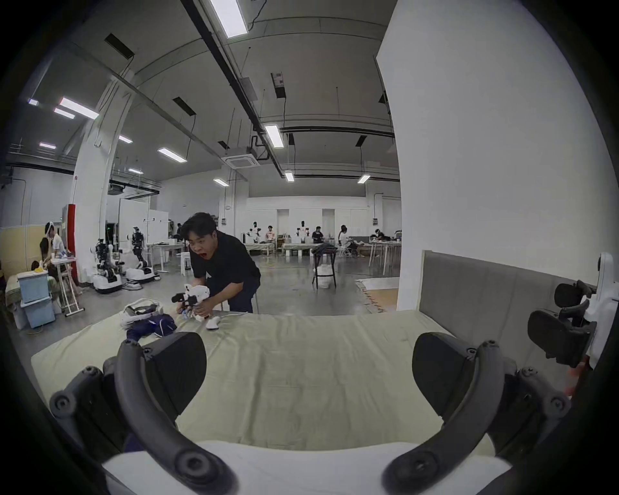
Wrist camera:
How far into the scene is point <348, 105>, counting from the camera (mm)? 4800 millimeters
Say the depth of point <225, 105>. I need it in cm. 445.2 centimeters
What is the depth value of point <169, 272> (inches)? 155.3 inches
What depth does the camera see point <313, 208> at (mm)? 7948 millimeters
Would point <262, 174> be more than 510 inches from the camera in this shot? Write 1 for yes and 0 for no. 0
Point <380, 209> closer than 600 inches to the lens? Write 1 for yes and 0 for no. 1
